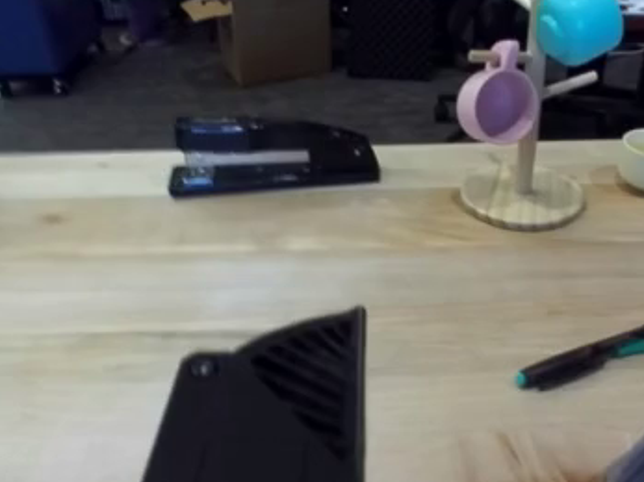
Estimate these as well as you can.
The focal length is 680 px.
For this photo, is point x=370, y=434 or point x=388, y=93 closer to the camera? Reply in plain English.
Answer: Looking at point x=370, y=434 and point x=388, y=93, the camera sits closer to point x=370, y=434.
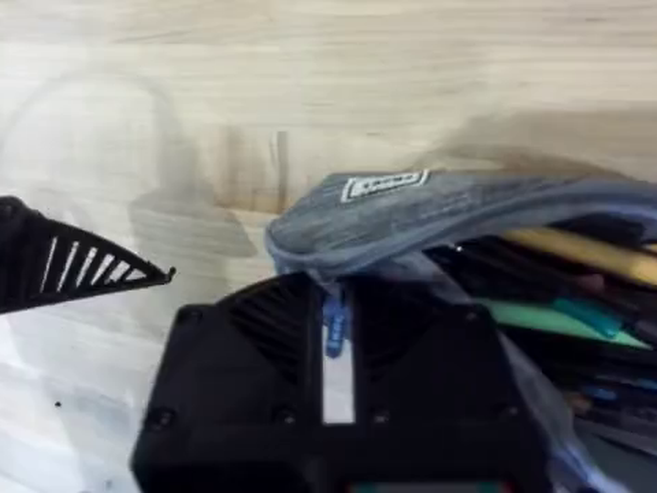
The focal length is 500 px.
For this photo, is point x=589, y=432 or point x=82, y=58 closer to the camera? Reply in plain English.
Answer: Looking at point x=589, y=432 and point x=82, y=58, the camera sits closer to point x=589, y=432.
